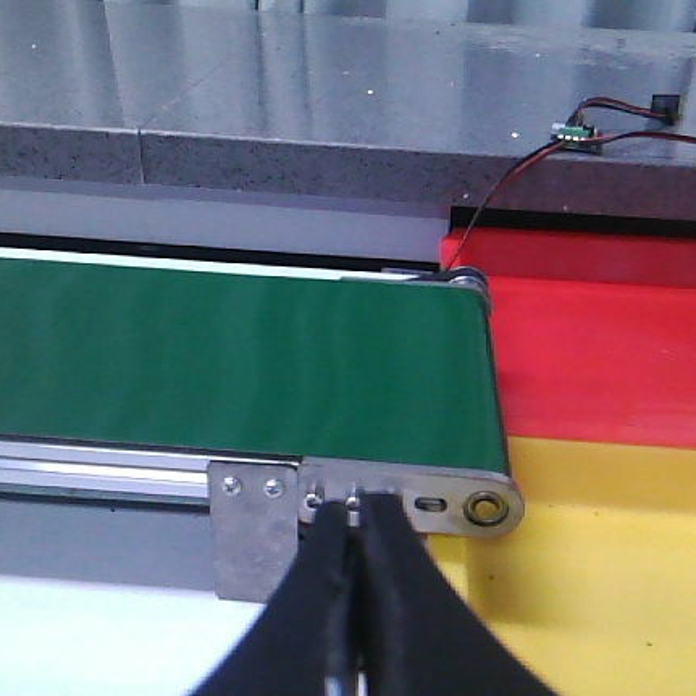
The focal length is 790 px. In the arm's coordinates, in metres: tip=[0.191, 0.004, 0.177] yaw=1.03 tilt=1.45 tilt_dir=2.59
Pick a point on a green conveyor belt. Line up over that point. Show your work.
Green conveyor belt: pixel (375, 370)
Where the gripper would land: below the image
Gap right in the image ≈ 0.009 m
Gap up in the image ≈ 0.213 m
Image right, in the arm's axes = (cos(yaw), sin(yaw)) = (cos(1.03), sin(1.03)) = (0.515, 0.857)
Image up, in the arm's axes = (-sin(yaw), cos(yaw)) = (-0.857, 0.515)
Move = gap right * image right + gap up * image up = 0.009 * (0.515, 0.857) + 0.213 * (-0.857, 0.515) = (-0.178, 0.117) m
New position = tip + move = (0.191, 0.004) + (-0.178, 0.117) = (0.013, 0.121) m
Distance to move = sqrt((-0.178)^2 + 0.117^2) = 0.213 m
Lined up before the move (within 0.02 m)? 0.213 >= 0.02, so no
